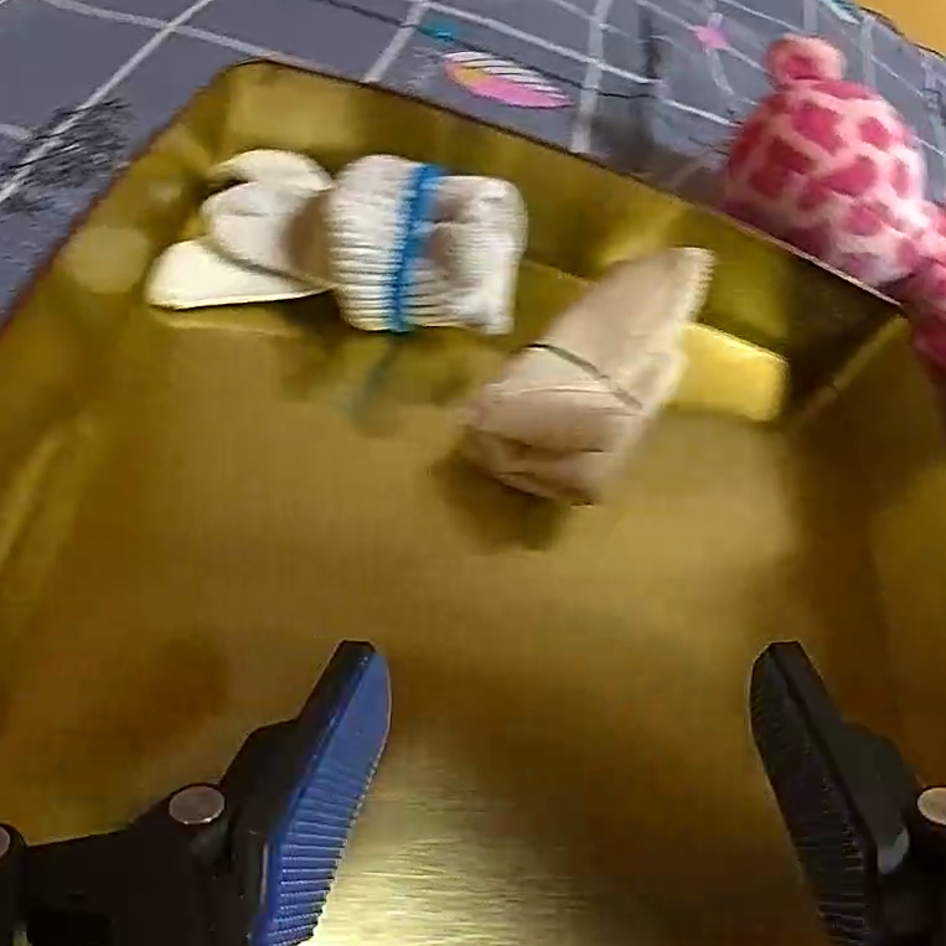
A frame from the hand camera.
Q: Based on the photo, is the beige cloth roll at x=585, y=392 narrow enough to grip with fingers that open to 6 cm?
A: yes
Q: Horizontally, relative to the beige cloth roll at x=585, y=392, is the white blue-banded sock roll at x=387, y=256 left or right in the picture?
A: left
